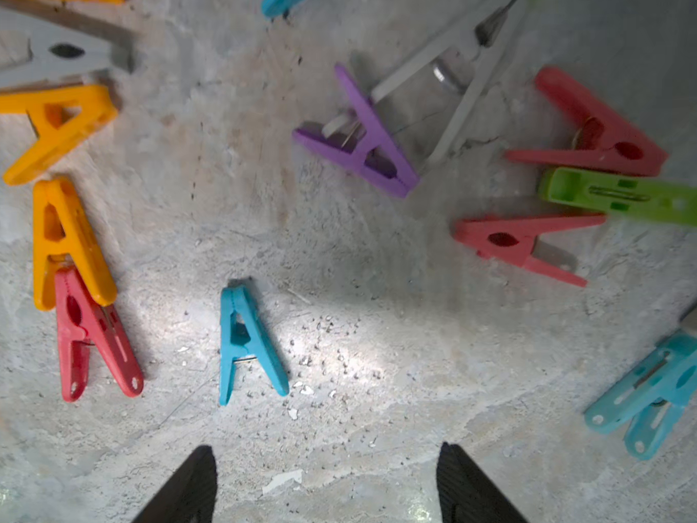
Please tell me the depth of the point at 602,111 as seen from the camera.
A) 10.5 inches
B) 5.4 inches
B

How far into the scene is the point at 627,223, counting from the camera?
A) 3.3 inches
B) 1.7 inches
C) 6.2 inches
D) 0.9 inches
C

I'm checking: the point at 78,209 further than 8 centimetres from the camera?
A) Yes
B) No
A

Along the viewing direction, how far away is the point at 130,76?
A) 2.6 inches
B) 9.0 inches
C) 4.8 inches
C

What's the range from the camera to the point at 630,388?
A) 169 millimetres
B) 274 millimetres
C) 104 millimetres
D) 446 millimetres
A

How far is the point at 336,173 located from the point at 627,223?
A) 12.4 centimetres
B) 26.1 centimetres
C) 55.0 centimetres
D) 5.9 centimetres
A

